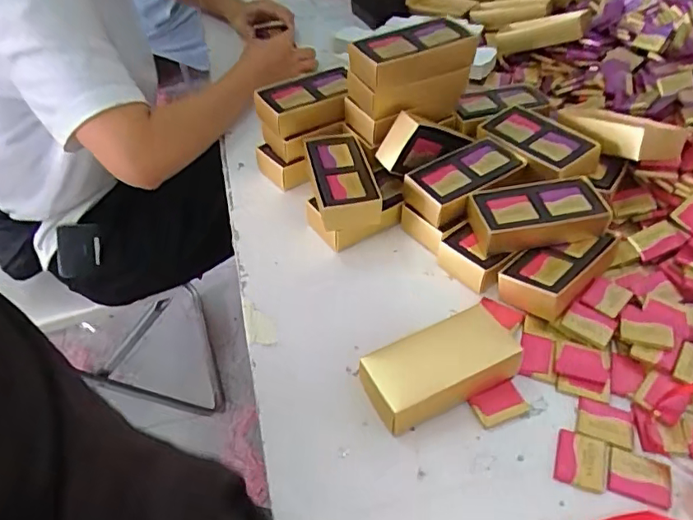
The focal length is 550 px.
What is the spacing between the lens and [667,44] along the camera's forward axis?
0.690 m

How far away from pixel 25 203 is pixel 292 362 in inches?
22.78

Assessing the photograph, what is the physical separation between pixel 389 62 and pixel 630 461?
390 millimetres

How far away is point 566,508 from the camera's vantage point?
0.367 m

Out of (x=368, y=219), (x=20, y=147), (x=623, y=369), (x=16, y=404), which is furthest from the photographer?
(x=20, y=147)

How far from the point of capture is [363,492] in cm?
37.8

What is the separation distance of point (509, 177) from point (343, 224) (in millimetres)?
167

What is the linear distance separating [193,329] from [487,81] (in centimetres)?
114.4

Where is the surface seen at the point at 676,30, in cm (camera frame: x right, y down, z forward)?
(41.3, -28.8, 68.3)

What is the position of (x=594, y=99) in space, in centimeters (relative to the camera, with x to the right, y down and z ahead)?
(30.6, -19.9, 67.4)

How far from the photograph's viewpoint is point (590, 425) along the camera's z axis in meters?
0.405

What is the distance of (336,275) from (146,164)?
27.0cm

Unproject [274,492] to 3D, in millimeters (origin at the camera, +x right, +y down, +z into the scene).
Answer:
(-50, 160, 375)

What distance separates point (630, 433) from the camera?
0.398m

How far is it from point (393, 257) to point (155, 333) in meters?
1.286

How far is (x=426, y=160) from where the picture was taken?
0.549m

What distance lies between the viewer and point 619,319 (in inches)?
18.05

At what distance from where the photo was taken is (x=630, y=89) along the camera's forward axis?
0.667 m

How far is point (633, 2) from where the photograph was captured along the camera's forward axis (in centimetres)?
81.1

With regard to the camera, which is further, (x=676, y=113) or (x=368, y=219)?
(x=676, y=113)

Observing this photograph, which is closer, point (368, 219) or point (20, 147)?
point (368, 219)

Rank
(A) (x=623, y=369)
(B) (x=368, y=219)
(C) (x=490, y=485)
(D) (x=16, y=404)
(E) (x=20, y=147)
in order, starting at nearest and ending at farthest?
1. (D) (x=16, y=404)
2. (C) (x=490, y=485)
3. (A) (x=623, y=369)
4. (B) (x=368, y=219)
5. (E) (x=20, y=147)
